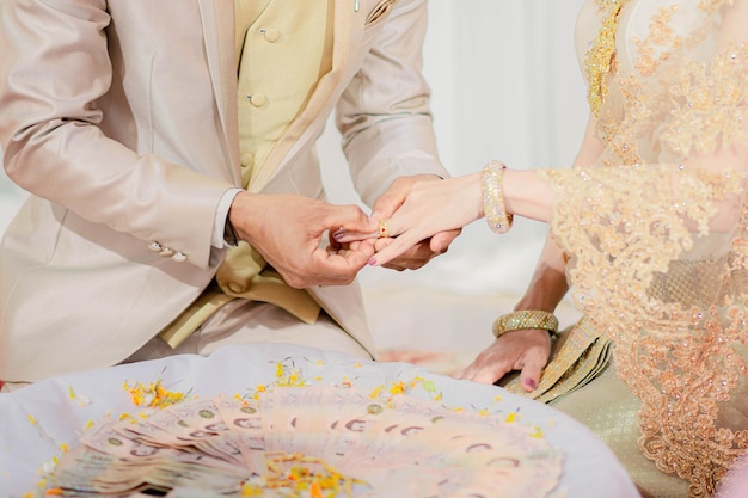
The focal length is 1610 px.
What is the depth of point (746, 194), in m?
1.405
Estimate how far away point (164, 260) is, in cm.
165.1
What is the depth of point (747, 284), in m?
1.406
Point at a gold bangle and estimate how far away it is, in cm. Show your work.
Pixel: (495, 198)
Edge pixels: (490, 160), (500, 233)
Apparent size = sqrt((500 - 490)^2 + (233 - 160)^2) = 74 px
Real size: about 6.8 cm
Distance from the camera = focal length * real size / apparent size = 1610 * 6.8 / 74 = 147.9 cm
